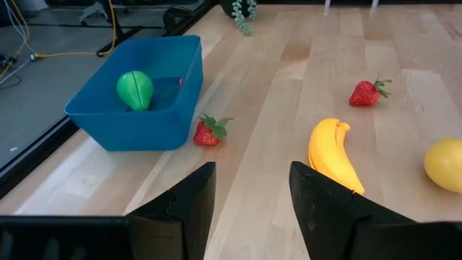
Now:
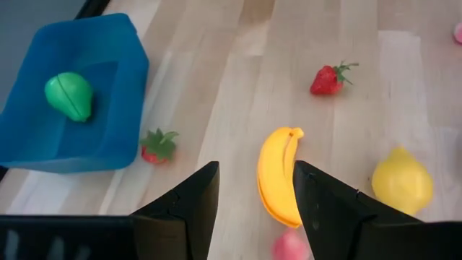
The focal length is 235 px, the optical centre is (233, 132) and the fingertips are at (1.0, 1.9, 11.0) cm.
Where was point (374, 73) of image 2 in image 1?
[405, 94]
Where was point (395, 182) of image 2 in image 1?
[450, 162]
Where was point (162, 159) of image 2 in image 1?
[215, 140]
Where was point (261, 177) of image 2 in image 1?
[313, 154]
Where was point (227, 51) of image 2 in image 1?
[271, 76]
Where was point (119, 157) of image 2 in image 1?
[171, 138]
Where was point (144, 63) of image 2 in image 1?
[202, 76]
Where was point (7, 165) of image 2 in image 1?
[78, 122]
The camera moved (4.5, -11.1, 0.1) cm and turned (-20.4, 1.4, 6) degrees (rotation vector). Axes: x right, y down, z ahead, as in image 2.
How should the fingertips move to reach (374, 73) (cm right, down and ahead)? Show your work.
In image 1: (405, 94)
Lens distortion: small
Without the rotation = (405, 94) rotated by (20.4, -1.4, -6) degrees = (411, -21)
Parallax in y = -21 − 73 = -94 px
Pixels from centre = -21 − 132 = -153 px
Depth = (focal length × move down − pixels from centre × move ahead) ÷ parallax = (235 × (-11.1) − (-153) × 0.1) ÷ (-94) = (-2608.5 − (-15.3)) ÷ (-94) = -2593.2 ÷ (-94) = 27.6 cm
Right of the camera ≈ 16.8 cm
Down from the camera ≈ -7.0 cm
From the fingertips = (right, down, depth) − fingertips = (16.8, -7.0, 27.6) − (1.0, 1.9, 11.0) = (15.8, -8.9, 16.6) cm
Between the fingers? no
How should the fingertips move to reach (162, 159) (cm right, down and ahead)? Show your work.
In image 1: (215, 140)
Lens distortion: small
Without the rotation = (215, 140) rotated by (20.4, -1.4, -6) degrees = (204, 56)
Parallax in y = 56 − 159 = -103 px
Pixels from centre = 56 − 132 = -76 px
Depth = (focal length × move down − pixels from centre × move ahead) ÷ parallax = (235 × (-11.1) − (-76) × 0.1) ÷ (-103) = (-2608.5 − (-7.6)) ÷ (-103) = -2600.9 ÷ (-103) = 25.3 cm
Right of the camera = (x − centre x) × depth ÷ focal length = (162 − 233) × 25.3 ÷ 235 = -7.6 cm
Down from the camera = (y − centre y) × depth ÷ focal length = (159 − 132) × 25.3 ÷ 235 = 2.9 cm
From the fingertips = (right, down, depth) − fingertips = (-7.6, 2.9, 25.3) − (1.0, 1.9, 11.0) = (-8.6, 1.0, 14.3) cm
Between the fingers? no
